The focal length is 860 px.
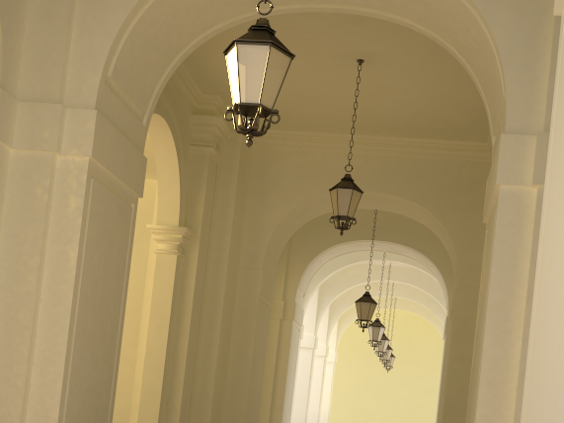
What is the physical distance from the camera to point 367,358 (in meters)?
41.8

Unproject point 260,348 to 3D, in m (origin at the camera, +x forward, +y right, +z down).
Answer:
(16.62, -0.42, 2.63)

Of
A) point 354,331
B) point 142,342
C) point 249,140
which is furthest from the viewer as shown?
point 354,331

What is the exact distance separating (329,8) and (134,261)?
13.1 m

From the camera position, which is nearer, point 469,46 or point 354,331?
point 469,46

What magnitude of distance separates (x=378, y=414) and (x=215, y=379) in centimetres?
2764

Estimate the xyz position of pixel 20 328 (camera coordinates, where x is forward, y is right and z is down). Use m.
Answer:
(7.60, -2.32, 1.03)

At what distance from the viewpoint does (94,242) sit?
816 centimetres

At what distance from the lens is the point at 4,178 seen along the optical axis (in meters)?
7.89

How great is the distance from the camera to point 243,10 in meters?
9.34

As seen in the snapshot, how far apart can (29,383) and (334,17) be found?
6.52 metres

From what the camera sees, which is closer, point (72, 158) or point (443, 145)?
point (72, 158)

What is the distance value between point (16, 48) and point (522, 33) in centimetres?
438

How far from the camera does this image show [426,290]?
2915 centimetres

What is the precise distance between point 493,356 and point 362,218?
45.2 feet

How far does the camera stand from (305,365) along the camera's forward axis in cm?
2914

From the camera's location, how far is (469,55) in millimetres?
8699

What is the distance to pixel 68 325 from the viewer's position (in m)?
7.64

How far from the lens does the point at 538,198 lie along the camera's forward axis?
282 inches

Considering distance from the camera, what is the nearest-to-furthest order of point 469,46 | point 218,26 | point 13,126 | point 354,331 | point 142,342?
point 13,126, point 469,46, point 218,26, point 142,342, point 354,331

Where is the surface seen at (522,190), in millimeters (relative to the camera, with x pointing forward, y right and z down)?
(7312, 1985, -165)

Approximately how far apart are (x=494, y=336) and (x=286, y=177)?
978 centimetres

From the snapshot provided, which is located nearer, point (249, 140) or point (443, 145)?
point (249, 140)
